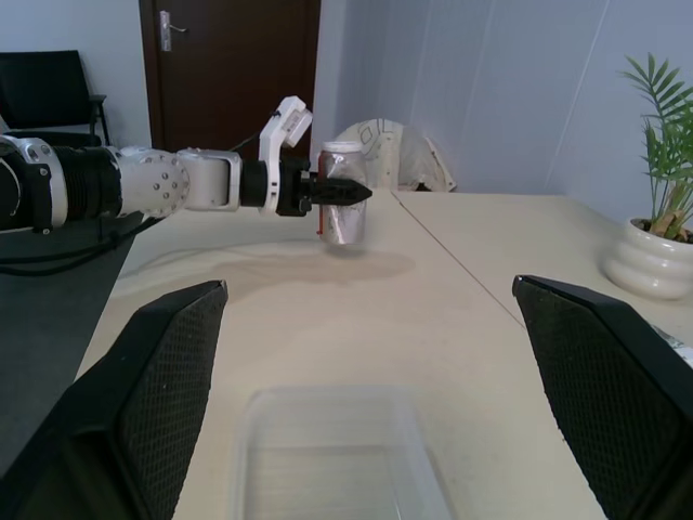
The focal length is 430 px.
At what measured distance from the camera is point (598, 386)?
71mm

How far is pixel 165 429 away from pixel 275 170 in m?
0.392

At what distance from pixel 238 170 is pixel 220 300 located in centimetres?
35.4

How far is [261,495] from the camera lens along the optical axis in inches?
10.00

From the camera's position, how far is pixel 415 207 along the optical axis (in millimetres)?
752

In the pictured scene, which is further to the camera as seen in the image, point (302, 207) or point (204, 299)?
point (302, 207)

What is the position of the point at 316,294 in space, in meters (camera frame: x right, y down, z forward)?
(-0.027, 0.037, 0.459)

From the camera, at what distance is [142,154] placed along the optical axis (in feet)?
1.230

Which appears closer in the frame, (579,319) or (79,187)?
(579,319)

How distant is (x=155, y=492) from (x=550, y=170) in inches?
42.02

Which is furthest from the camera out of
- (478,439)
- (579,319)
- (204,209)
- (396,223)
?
(396,223)

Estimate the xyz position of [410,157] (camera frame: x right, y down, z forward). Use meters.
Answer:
(0.218, -0.322, 1.357)

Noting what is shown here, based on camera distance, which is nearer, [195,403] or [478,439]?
[195,403]

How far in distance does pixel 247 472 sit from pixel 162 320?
0.758ft

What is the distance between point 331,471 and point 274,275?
0.811 ft

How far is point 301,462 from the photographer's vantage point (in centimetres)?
27.7

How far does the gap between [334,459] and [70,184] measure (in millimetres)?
284

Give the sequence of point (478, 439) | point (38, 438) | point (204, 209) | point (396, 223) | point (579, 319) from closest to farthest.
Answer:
point (38, 438) < point (579, 319) < point (478, 439) < point (204, 209) < point (396, 223)

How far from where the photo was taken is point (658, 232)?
0.558 m

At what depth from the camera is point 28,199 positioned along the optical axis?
12.18 inches

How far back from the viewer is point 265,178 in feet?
1.443

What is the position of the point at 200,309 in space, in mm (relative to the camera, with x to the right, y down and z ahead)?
(-28, 10, 86)

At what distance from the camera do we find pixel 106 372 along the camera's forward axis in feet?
0.202
